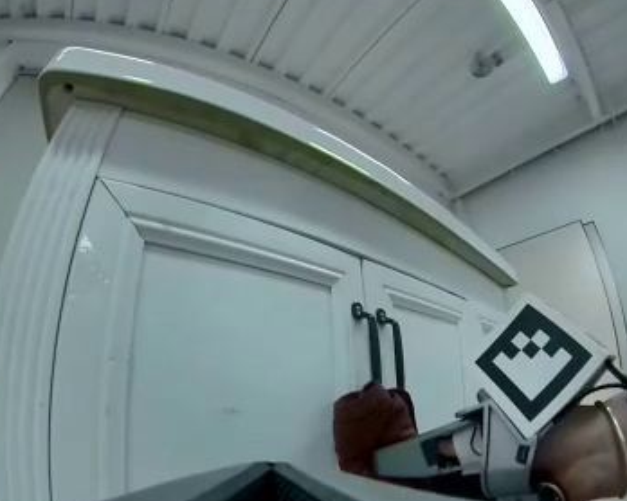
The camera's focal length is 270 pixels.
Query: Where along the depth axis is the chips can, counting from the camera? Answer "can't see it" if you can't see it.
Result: can't see it
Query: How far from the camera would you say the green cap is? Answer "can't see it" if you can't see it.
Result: can't see it
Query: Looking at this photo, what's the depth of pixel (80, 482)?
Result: 8.7 centimeters
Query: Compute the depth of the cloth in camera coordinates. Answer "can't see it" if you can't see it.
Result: 19.4 centimeters
